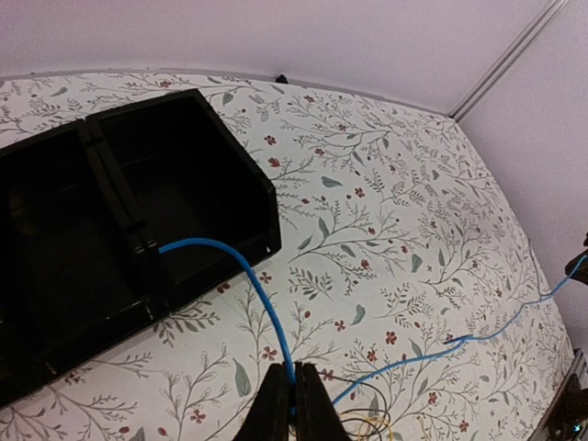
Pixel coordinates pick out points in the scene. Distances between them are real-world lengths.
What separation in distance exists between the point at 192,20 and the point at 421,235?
1.523ft

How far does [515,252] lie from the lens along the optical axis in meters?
0.549

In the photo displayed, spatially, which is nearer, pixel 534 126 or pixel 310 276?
pixel 310 276

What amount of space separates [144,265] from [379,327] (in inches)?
10.05

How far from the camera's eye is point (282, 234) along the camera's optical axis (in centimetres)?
34.2

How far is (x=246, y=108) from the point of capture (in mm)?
431

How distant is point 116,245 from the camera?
23.6 cm

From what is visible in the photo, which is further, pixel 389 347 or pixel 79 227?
pixel 389 347

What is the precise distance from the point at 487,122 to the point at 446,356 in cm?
67.8

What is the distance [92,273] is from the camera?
9.30 inches

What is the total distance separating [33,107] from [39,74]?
0.338 ft

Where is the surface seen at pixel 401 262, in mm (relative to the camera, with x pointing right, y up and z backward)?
(146, -61, -393)

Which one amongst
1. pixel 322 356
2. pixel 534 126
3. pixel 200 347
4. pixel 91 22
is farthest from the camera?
pixel 534 126

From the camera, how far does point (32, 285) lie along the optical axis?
205 mm

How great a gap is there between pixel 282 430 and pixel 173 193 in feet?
0.941

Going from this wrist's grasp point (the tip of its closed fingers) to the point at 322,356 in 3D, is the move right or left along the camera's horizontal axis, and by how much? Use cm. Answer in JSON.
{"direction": "right", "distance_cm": 3.0}

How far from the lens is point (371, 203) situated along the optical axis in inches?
16.81

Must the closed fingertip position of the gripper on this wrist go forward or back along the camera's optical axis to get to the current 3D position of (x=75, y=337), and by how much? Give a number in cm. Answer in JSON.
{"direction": "forward", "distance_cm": 7.8}

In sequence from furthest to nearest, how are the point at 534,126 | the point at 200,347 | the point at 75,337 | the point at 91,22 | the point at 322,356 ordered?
the point at 534,126, the point at 91,22, the point at 322,356, the point at 200,347, the point at 75,337

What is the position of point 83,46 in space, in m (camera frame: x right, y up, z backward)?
(-0.303, 0.247, -0.341)

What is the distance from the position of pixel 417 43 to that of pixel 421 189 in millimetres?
314

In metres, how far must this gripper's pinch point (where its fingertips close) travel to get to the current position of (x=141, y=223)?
0.158

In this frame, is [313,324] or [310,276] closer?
[313,324]

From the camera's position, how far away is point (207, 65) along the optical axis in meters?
0.463

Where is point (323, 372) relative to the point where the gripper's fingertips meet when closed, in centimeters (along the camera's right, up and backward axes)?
(3.1, -9.9, -18.2)

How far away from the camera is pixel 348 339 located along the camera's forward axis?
1.003 feet

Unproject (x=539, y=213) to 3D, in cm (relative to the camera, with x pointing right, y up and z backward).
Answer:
(62.3, 0.6, -61.5)
